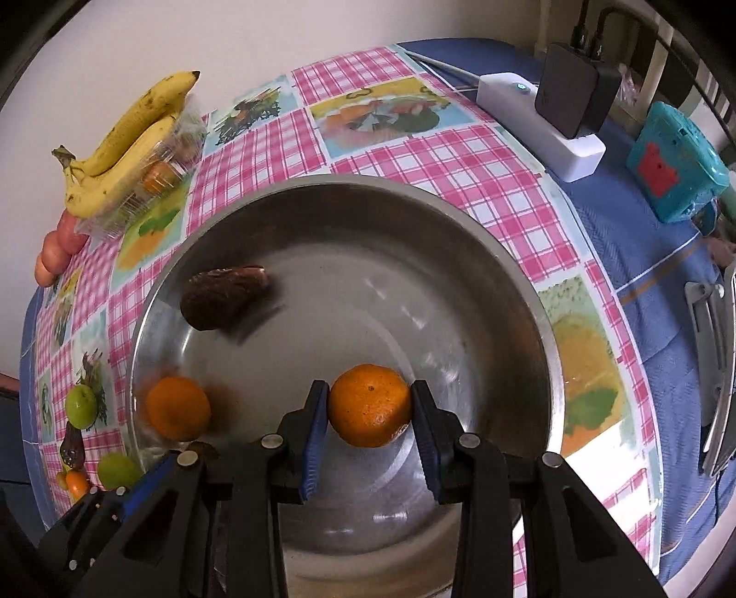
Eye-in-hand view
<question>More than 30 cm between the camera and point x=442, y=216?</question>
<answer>no</answer>
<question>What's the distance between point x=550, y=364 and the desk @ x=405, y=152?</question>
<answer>15.6 cm</answer>
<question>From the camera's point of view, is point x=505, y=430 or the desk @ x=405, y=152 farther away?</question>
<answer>the desk @ x=405, y=152</answer>
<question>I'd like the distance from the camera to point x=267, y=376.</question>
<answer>15.2 cm</answer>
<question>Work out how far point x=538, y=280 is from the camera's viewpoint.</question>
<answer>13.7 cm</answer>
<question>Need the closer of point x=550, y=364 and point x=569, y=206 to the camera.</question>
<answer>point x=550, y=364</answer>
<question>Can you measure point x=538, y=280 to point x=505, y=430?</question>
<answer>8.4 cm</answer>
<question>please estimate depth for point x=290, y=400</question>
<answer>14.5 cm</answer>
